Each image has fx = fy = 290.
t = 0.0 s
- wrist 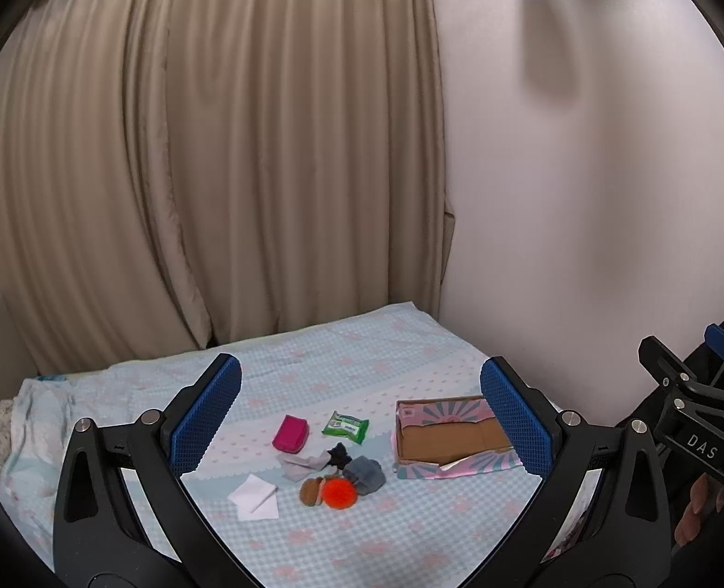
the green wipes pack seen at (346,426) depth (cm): 65
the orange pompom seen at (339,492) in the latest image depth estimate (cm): 49
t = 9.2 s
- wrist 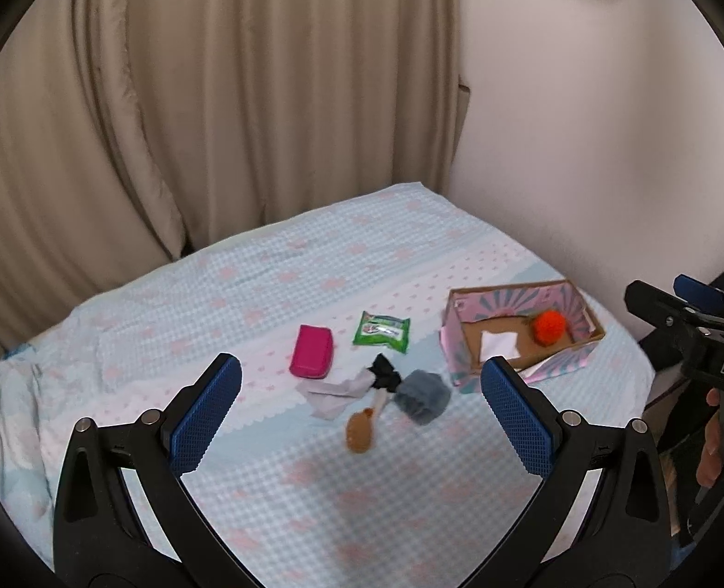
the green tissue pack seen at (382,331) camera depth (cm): 52
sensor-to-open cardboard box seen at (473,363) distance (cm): 41
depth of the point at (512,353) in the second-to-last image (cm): 91
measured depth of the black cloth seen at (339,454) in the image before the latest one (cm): 59
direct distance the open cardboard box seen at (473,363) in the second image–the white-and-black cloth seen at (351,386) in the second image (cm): 21
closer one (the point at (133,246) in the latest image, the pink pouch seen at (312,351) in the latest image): pink pouch seen at (312,351) in the latest image
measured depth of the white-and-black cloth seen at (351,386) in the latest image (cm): 48
